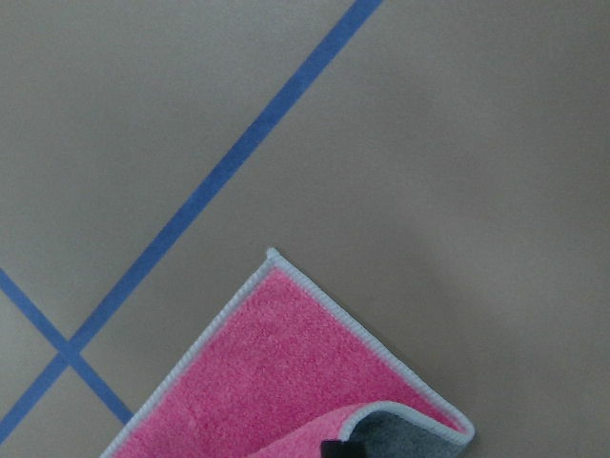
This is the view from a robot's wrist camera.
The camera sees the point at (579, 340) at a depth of 0.205m.
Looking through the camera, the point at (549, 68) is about 0.198m away.
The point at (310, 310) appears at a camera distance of 0.230m.
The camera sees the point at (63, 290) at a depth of 0.261m.
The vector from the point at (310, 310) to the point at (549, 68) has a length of 0.161m.
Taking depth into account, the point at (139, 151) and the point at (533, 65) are 0.202m apart.
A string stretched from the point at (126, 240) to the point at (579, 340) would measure 0.238m.
